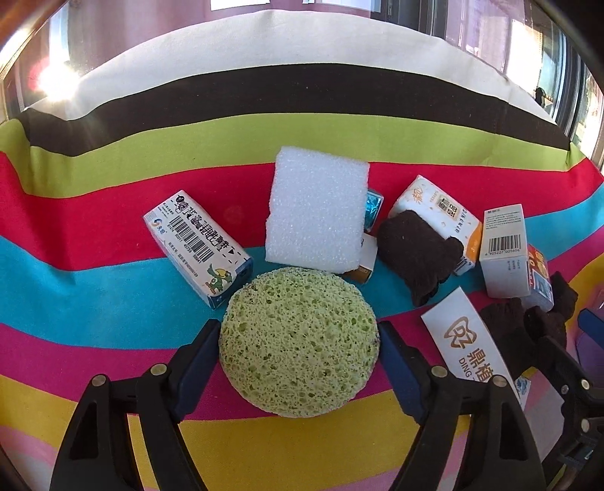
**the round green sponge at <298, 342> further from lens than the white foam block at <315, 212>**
no

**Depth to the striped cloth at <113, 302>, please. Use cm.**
12.4 cm

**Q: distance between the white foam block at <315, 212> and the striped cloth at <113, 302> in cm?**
14.9 cm

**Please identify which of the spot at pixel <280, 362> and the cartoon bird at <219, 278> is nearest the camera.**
the spot at pixel <280, 362>

